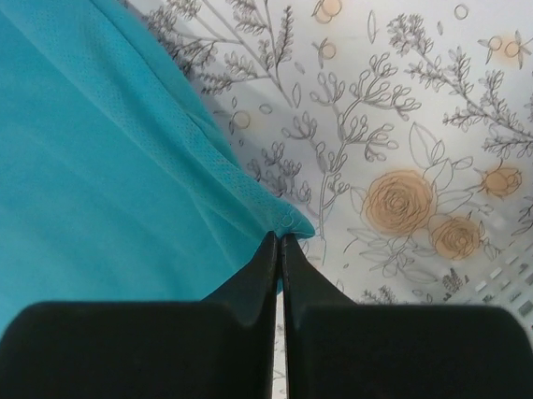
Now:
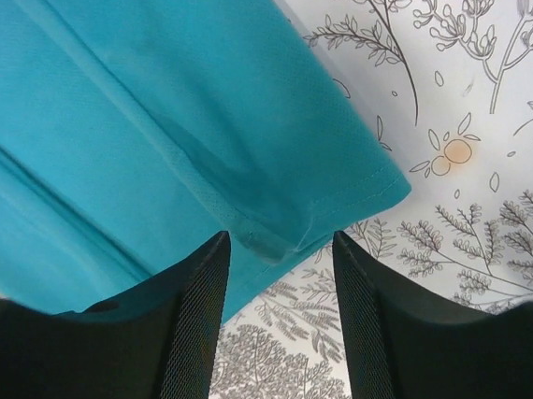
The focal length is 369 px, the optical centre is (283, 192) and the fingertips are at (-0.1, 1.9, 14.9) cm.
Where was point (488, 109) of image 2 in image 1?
[319, 235]
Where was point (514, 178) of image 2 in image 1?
[353, 281]
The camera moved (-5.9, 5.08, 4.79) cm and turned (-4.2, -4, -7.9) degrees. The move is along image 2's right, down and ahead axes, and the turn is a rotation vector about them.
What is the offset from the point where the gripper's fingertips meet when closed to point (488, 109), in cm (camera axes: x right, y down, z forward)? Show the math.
Same point in image 1: (319, 235)
Lens distortion: small
Corrected for the turn = (319, 235) rotated by (4.2, 4, 7.9) degrees = (340, 214)
Shift in x = 340 − 488 = -148 px
Pixels from centre = 340 − 283 = 57 px
Depth = (focal length × move right − pixels from centre × move ahead) ÷ shift = (369 × (-5.9) − 57 × 4.79) ÷ (-148) = (-2177.1 − 273.03) ÷ (-148) = -2450.13 ÷ (-148) = 16.6 cm
Right of the camera = (x − centre x) × depth ÷ focal length = (488 − 283) × 16.6 ÷ 369 = 9.2 cm
Down from the camera = (y − centre y) × depth ÷ focal length = (109 − 192) × 16.6 ÷ 369 = -3.7 cm
From the fingertips = (right, down, depth) − fingertips = (9.2, -3.7, 16.6) − (-0.1, 1.9, 14.9) = (9.3, -5.6, 1.7) cm
Between the fingers? no
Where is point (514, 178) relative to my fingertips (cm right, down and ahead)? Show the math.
Same point in image 1: (353, 281)
Lens distortion: small
Corrected for the turn = (353, 281) rotated by (4.2, 4, 7.9) degrees = (368, 264)
Shift in x = 368 − 514 = -146 px
Pixels from centre = 368 − 283 = 85 px
Depth = (focal length × move right − pixels from centre × move ahead) ÷ shift = (369 × (-5.9) − 85 × 4.79) ÷ (-146) = (-2177.1 − 407.15) ÷ (-146) = -2584.25 ÷ (-146) = 17.7 cm
Right of the camera = (x − centre x) × depth ÷ focal length = (514 − 283) × 17.7 ÷ 369 = 11.1 cm
Down from the camera = (y − centre y) × depth ÷ focal length = (178 − 192) × 17.7 ÷ 369 = -0.7 cm
From the fingertips = (right, down, depth) − fingertips = (11.1, -0.7, 17.7) − (-0.1, 1.9, 14.9) = (11.2, -2.6, 2.8) cm
Between the fingers? no
